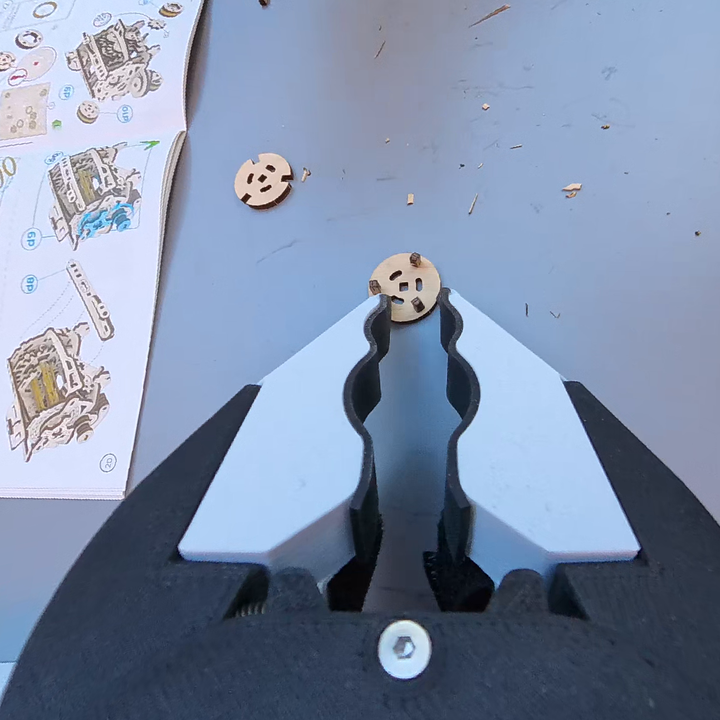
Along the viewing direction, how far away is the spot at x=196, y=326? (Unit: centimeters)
18.1 centimeters
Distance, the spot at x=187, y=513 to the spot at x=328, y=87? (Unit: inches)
7.2 inches
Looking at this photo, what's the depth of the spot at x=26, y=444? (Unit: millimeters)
190 millimeters
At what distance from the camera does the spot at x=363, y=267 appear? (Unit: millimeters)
165 millimeters
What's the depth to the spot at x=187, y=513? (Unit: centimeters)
7.5 centimeters
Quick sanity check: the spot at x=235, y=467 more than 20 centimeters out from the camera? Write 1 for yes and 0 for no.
0
